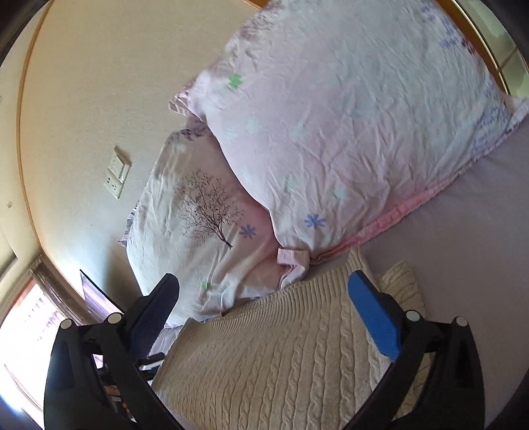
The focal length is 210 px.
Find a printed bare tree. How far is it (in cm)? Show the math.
Position in the image: (198, 215)
Endpoints: (197, 240), (215, 177)
Size in the image = √((215 - 197)² + (240 - 177)²) = 66 px
True size ≈ 11.5 cm
Depth = focal length · true size / size in the image = 210 · 11.5 / 66 = 36.6 cm
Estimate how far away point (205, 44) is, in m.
0.296
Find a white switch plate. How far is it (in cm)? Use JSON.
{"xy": [116, 173], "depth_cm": 52.3}
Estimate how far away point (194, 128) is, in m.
0.360
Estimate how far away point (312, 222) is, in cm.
24.3
